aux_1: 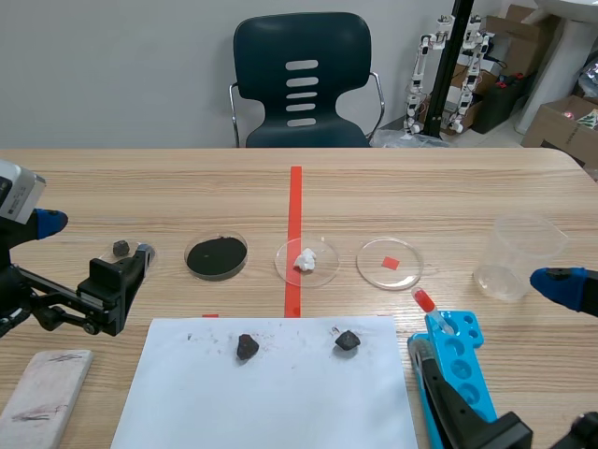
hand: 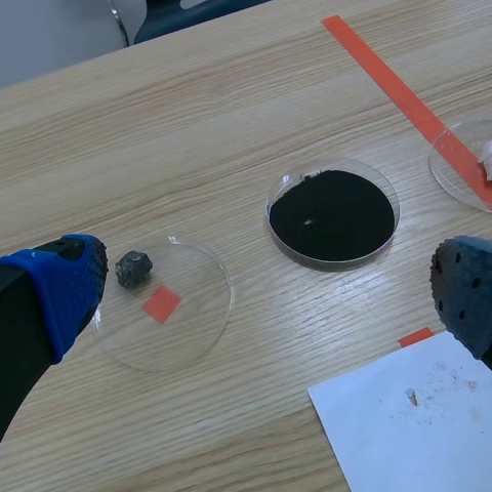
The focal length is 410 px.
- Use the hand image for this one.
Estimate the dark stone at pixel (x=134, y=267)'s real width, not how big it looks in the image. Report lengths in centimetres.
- 2.6 cm
